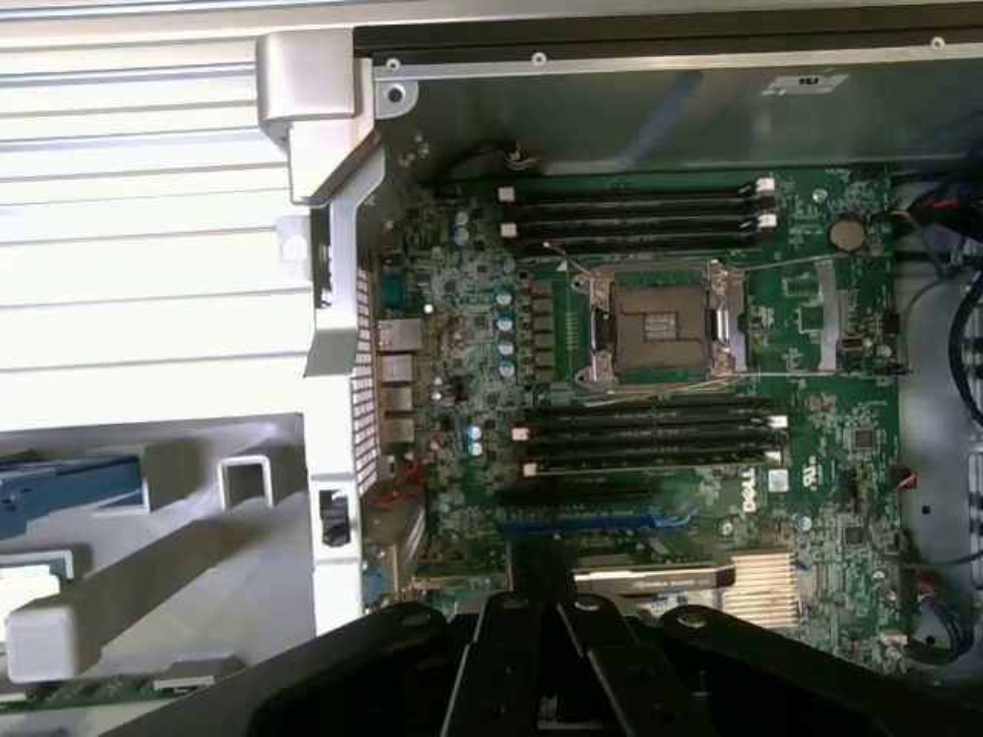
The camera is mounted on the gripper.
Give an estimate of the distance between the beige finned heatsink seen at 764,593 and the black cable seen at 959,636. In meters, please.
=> about 0.119 m
